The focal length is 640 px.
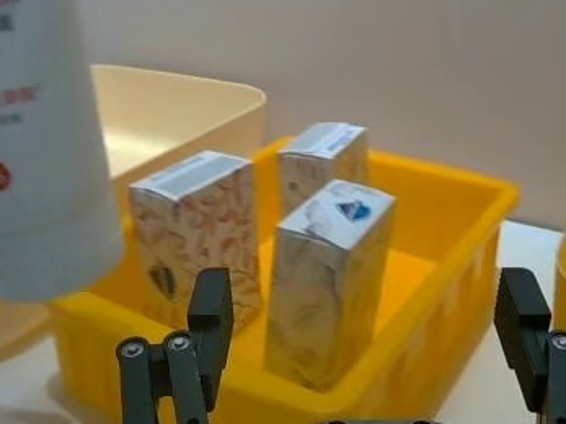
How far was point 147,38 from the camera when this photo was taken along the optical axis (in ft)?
2.101

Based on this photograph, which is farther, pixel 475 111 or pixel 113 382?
pixel 475 111

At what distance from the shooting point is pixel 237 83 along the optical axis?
587 millimetres

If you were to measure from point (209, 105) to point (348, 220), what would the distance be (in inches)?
13.91

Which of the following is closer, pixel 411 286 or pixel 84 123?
pixel 84 123

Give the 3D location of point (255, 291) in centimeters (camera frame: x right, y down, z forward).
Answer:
(-1.6, 4.6, 38.2)

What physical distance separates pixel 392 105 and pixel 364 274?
0.873 feet

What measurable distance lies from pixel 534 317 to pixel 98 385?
23.1cm

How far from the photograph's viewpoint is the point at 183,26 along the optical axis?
61.1 cm

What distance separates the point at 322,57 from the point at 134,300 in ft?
0.909

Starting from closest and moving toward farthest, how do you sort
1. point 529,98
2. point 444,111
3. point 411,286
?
point 411,286, point 529,98, point 444,111

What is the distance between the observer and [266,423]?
24.7 centimetres

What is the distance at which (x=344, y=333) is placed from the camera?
297 millimetres

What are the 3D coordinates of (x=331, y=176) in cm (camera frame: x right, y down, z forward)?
(2.8, -2.0, 36.2)

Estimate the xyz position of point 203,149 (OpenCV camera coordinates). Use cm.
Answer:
(-5.9, -4.7, 47.8)

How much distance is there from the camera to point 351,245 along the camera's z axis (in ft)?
0.892

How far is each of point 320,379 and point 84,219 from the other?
0.137 m

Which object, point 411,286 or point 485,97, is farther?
point 485,97

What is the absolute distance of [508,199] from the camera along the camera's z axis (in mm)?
382

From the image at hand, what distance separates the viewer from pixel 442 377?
354 millimetres

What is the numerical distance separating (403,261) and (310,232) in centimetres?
19.5

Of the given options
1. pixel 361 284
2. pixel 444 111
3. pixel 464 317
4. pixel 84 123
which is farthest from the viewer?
pixel 444 111

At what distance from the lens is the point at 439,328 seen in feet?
1.098
